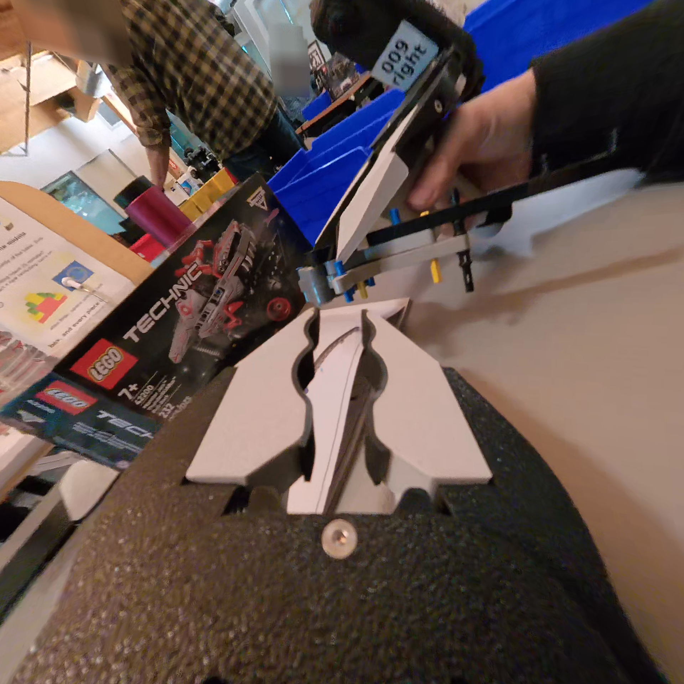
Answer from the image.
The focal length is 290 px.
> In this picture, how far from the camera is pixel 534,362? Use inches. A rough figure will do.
7 inches.
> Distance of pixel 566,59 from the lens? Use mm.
174 millimeters.
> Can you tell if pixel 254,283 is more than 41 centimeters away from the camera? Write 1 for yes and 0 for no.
0
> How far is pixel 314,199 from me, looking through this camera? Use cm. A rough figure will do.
38 centimeters.
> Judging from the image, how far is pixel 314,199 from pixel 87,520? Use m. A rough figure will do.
0.47 meters.
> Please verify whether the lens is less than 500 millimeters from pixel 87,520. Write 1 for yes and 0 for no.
1
